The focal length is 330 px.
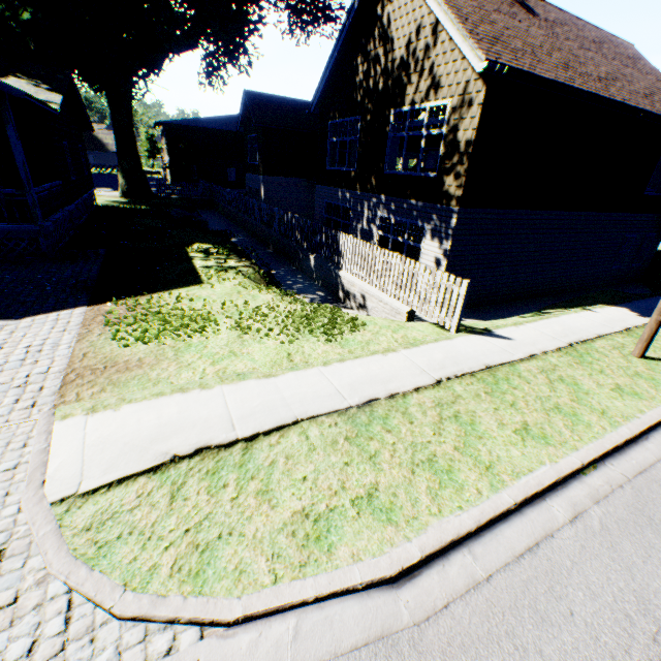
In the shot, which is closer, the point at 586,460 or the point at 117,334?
the point at 586,460

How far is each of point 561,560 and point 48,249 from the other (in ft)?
46.9

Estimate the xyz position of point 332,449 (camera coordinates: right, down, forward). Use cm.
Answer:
(2, 149, 413)

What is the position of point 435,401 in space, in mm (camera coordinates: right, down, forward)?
(1645, 1110, 5188)

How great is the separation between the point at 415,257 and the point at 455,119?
10066 mm

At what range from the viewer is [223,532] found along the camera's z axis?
3111mm

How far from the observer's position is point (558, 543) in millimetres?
3371

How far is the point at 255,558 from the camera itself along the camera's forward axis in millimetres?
2926

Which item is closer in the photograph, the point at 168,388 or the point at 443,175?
the point at 168,388

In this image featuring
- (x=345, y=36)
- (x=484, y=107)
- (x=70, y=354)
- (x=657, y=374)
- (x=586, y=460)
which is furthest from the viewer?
(x=345, y=36)

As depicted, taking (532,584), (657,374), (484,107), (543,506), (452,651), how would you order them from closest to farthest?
(452,651) → (532,584) → (543,506) → (657,374) → (484,107)

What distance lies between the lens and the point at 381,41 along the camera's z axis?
11.9m

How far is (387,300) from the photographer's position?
9.58 meters

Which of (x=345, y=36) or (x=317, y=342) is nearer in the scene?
(x=317, y=342)

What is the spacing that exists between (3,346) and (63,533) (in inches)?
186

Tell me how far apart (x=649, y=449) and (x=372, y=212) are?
38.3 ft

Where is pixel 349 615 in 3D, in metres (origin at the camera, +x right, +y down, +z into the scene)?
(0.15, 2.30, 2.67)

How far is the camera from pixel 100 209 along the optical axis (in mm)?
21000

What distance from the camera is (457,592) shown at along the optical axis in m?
2.91

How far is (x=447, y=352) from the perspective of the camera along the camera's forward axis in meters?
6.70

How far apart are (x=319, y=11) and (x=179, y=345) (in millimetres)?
31769

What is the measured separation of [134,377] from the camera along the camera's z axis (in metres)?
5.35

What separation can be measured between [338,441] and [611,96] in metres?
14.6
